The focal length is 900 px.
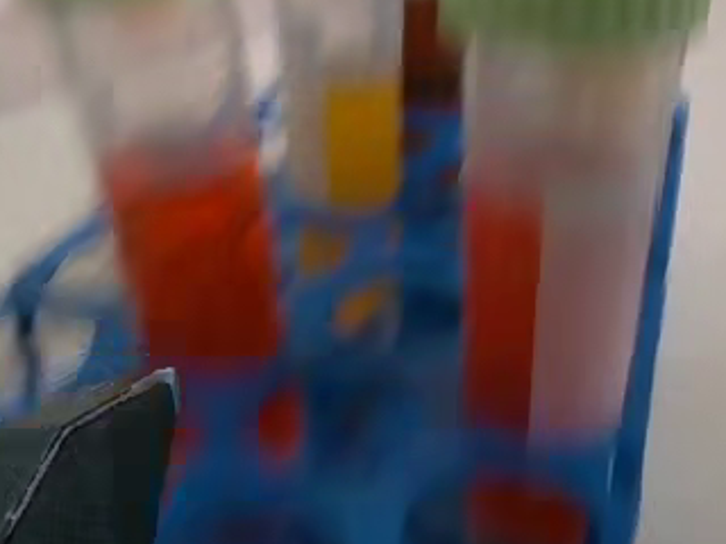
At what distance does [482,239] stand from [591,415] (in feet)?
0.106

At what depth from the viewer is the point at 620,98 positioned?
4.11 inches

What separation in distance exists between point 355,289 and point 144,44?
71 mm

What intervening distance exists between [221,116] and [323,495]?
5.9 centimetres

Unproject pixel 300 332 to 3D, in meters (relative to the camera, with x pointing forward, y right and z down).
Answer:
(0.168, -0.012, 0.012)

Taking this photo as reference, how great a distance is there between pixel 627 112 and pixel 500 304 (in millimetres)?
33

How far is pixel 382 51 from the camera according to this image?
201 mm

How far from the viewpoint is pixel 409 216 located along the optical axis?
21.3 centimetres

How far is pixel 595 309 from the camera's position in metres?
0.121

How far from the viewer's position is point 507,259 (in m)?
0.120

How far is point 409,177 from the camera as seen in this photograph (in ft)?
0.754

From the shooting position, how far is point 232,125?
0.463 ft

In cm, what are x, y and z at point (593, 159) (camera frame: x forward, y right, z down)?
(10.9, 2.8, -1.3)

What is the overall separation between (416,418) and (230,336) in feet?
0.118

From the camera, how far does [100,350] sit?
16.2 cm

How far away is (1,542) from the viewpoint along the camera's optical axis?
0.207ft

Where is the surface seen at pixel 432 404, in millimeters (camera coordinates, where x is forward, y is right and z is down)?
(148, 11, 22)
